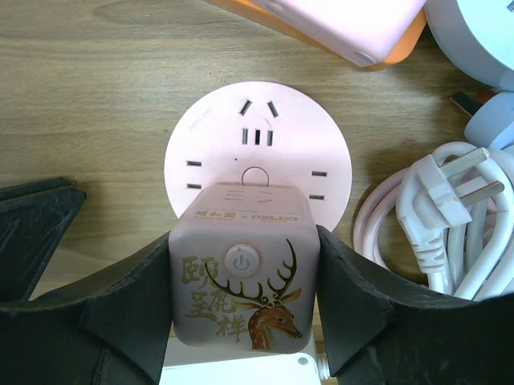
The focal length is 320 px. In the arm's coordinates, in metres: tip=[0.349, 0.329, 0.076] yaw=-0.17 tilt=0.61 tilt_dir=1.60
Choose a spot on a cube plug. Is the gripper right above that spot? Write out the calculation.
Cube plug: pixel (243, 273)
Where the gripper would land: (247, 235)
Offset right in the image ≈ 0.005 m
Offset up in the image ≈ 0.001 m
Image right, in the arm's axes = (cos(yaw), sin(yaw)) = (cos(-0.17), sin(-0.17)) = (0.986, -0.169)
Image up, in the arm's axes = (-sin(yaw), cos(yaw)) = (0.169, 0.986)
Move = offset right · image right + offset up · image up = 0.005 · (0.986, -0.169) + 0.001 · (0.169, 0.986) = (0.005, 0.000) m
Target = tip + move = (0.349, 0.329) + (0.005, 0.000) = (0.354, 0.329) m
Length of the move = √(0.005² + 0.000²) = 0.005 m
Lined up (within 0.02 m)? 0.005 < 0.02, so yes
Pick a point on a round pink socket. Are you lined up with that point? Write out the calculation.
Round pink socket: pixel (257, 144)
Where the gripper would land: (247, 235)
Offset right in the image ≈ 0.002 m
Offset up in the image ≈ 0.040 m
Image right, in the arm's axes = (cos(yaw), sin(yaw)) = (cos(-0.17), sin(-0.17)) = (0.986, -0.169)
Image up, in the arm's axes = (-sin(yaw), cos(yaw)) = (0.169, 0.986)
Move = offset right · image right + offset up · image up = 0.002 · (0.986, -0.169) + 0.040 · (0.169, 0.986) = (0.009, 0.039) m
Target = tip + move = (0.349, 0.329) + (0.009, 0.039) = (0.358, 0.368) m
Length of the move = √(0.009² + 0.039²) = 0.040 m
Lined up (within 0.02 m)? 0.040 ≥ 0.02, so no
